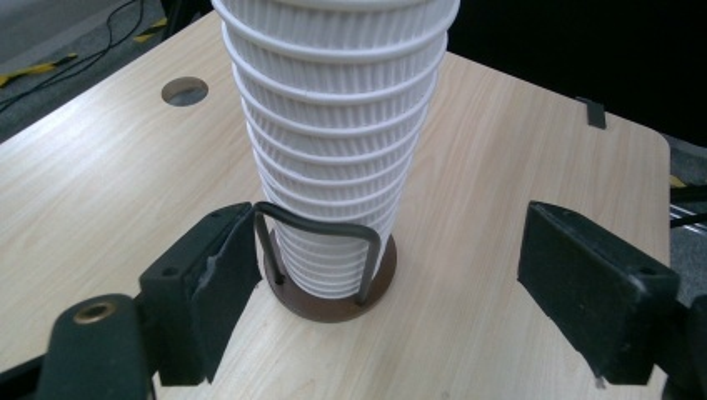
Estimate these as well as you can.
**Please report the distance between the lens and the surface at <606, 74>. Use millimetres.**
1046 millimetres

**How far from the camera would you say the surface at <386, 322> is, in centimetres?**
27.8 centimetres

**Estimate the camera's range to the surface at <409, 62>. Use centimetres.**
10.2 centimetres

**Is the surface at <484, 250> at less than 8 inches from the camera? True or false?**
False

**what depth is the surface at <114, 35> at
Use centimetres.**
142.3 centimetres

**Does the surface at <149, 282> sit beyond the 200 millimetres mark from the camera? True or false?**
False

